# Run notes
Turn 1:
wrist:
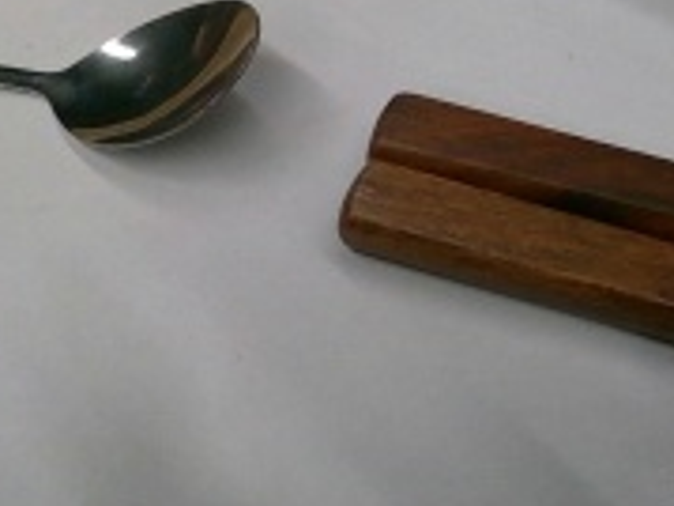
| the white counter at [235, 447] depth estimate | 12.6 cm |
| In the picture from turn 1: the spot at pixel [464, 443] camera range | 12.6 cm |
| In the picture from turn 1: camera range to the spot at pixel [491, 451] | 12.5 cm |
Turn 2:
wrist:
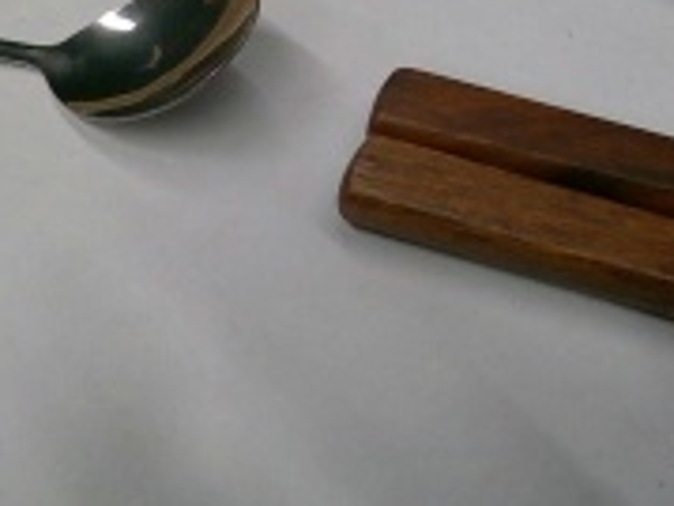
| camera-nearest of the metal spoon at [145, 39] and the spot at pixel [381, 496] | the spot at pixel [381, 496] |
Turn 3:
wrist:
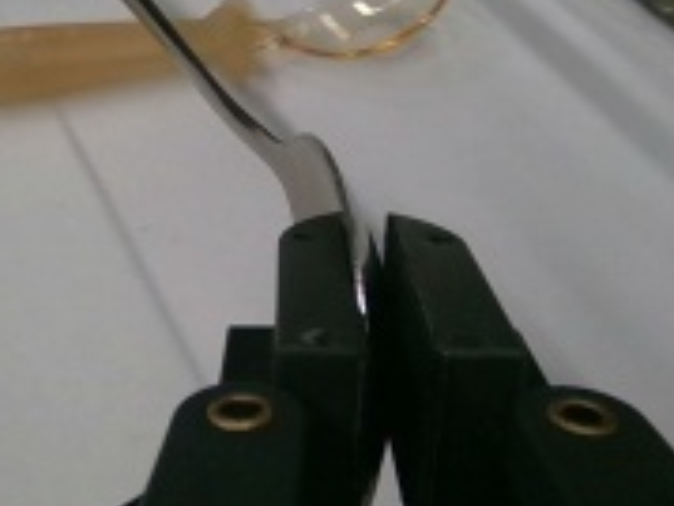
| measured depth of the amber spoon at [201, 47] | 19.6 cm |
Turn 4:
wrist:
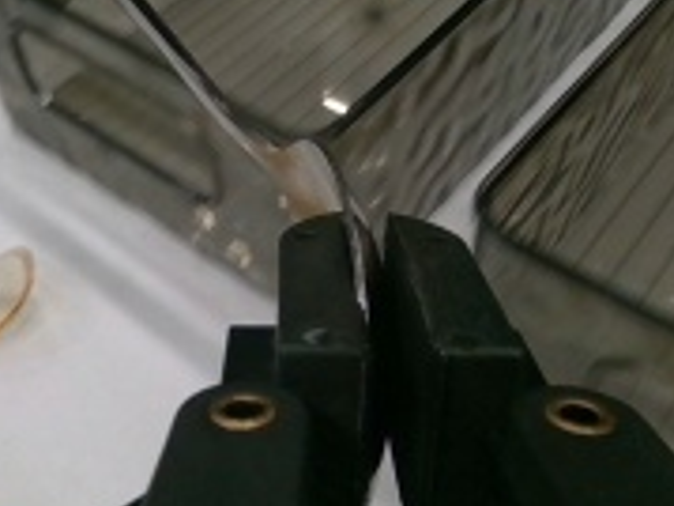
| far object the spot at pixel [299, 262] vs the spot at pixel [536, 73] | the spot at pixel [536, 73] |
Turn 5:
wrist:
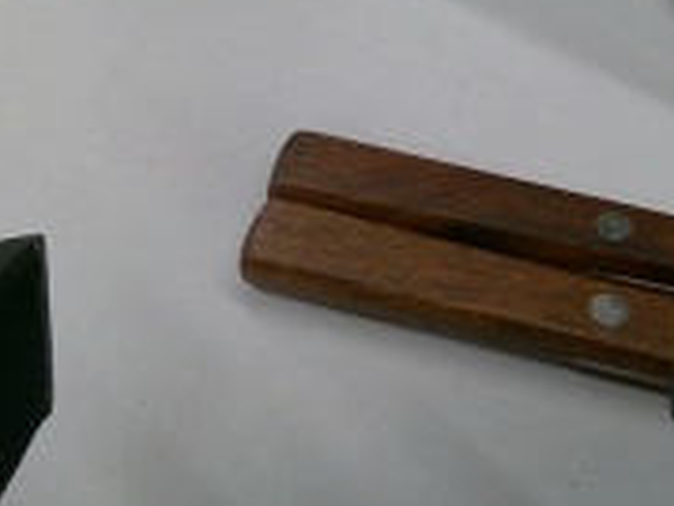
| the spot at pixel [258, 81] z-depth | 17.6 cm |
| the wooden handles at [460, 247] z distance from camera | 14.1 cm |
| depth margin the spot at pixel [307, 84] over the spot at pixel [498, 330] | 4.0 cm |
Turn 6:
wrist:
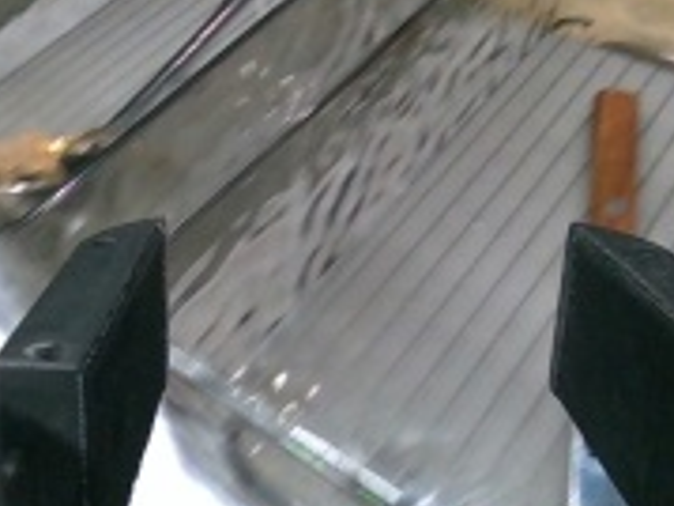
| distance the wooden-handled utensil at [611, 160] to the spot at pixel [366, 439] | 13.7 cm |
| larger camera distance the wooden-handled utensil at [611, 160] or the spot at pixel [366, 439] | the wooden-handled utensil at [611, 160] |
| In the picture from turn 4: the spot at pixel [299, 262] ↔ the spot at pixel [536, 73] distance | 20.8 cm |
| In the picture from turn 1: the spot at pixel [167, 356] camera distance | 13.5 cm |
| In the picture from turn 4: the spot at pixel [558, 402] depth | 7.3 cm |
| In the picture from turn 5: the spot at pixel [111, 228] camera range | 15.5 cm |
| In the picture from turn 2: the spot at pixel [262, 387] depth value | 12.8 cm |
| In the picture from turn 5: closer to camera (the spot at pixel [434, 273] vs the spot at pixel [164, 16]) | the spot at pixel [434, 273] |
